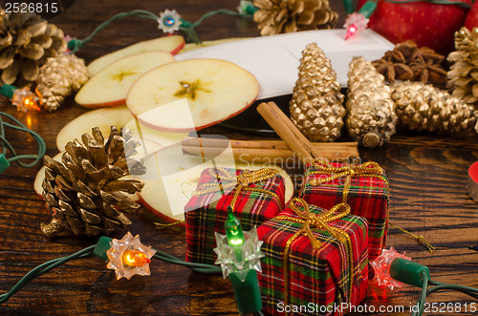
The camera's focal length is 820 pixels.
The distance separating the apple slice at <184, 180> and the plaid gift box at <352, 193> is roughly 3.3 inches.
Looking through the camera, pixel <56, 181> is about 13.5 inches away.
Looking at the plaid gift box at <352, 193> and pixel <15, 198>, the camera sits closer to the plaid gift box at <352, 193>.
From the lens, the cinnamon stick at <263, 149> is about 15.9 inches away.
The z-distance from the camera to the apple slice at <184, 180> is 14.7 inches.
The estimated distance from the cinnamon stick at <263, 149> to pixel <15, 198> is 4.7 inches.
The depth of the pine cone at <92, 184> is 13.4 inches.
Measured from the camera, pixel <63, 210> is 13.5 inches away.
